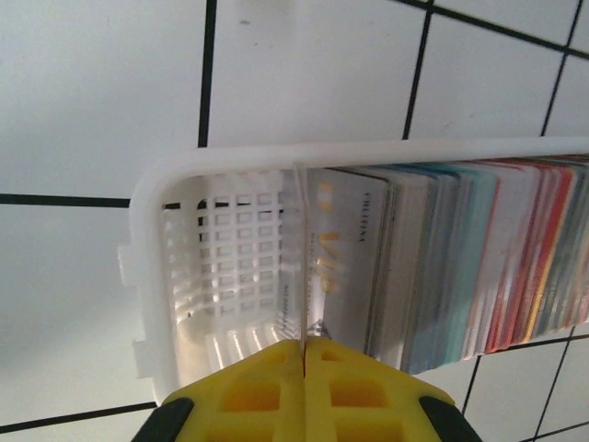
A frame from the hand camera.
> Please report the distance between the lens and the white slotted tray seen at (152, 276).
15.3 cm
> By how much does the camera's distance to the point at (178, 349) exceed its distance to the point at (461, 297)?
2.4 cm
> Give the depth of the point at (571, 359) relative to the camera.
30.4 cm
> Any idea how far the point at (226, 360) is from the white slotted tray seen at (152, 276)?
5.9 cm
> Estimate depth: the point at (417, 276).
13.3 cm
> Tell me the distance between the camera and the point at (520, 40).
19.3 cm
